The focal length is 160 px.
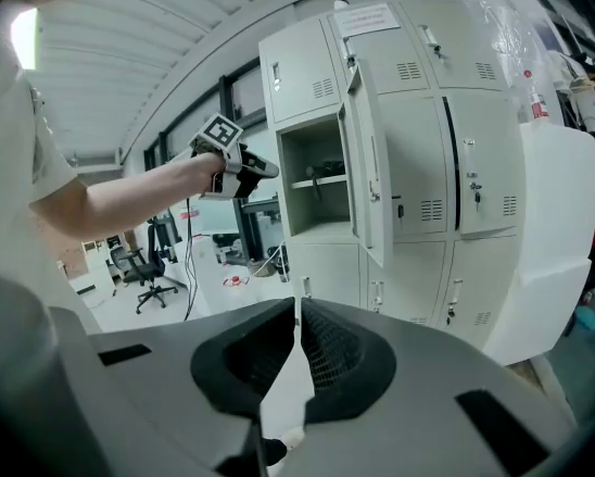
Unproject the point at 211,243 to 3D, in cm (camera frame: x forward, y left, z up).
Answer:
(154.6, 86.6, -6.6)

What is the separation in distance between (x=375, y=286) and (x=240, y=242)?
66.21 inches

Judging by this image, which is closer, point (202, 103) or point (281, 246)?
point (281, 246)

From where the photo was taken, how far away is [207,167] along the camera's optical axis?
10.12 inches

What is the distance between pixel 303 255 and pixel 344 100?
1.819ft

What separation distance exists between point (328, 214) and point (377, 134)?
0.733m

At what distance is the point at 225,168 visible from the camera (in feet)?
0.887

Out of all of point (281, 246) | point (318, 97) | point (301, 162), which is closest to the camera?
point (318, 97)

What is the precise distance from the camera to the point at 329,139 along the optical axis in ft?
2.520

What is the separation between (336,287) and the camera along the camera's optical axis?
64.6 centimetres

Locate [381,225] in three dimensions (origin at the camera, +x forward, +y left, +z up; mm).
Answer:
(298, -165, 23)

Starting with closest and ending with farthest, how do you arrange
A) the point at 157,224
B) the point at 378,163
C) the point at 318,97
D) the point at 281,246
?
1. the point at 378,163
2. the point at 318,97
3. the point at 281,246
4. the point at 157,224

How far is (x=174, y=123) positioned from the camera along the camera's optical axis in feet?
6.496

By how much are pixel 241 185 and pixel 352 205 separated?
359 mm

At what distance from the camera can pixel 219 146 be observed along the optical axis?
9.65 inches

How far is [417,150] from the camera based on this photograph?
0.377 meters

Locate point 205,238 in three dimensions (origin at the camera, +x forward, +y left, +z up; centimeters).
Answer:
(148.9, 89.6, -1.3)

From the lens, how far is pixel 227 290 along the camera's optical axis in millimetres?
1380

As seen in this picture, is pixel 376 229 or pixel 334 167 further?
pixel 334 167

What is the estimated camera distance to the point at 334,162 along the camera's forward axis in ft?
2.014

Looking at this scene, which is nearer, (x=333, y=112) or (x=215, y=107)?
(x=333, y=112)

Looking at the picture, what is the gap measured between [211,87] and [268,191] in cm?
170.1

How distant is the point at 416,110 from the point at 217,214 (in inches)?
82.24
